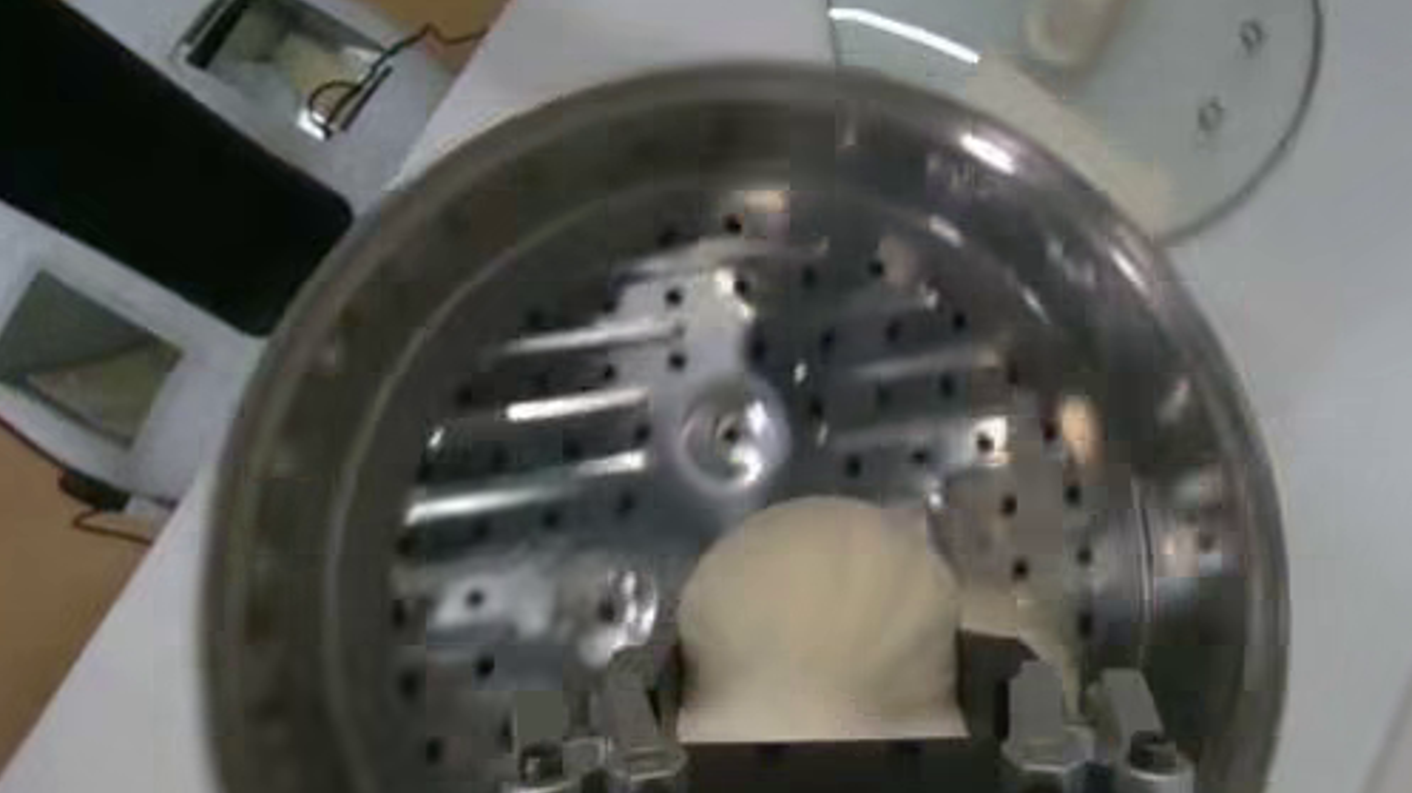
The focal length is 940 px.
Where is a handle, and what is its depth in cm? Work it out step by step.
Pixel: (24, 103)
Endpoints: (14, 203), (129, 54)
Apparent size = sqrt((129 - 14)**2 + (203 - 54)**2) = 188 px
Real size ~ 15.3 cm
Distance = focal length * real size / apparent size = 940 * 15.3 / 188 = 76.5 cm
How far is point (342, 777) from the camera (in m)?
0.291
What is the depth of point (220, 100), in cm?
102.8
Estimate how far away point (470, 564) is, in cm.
31.8
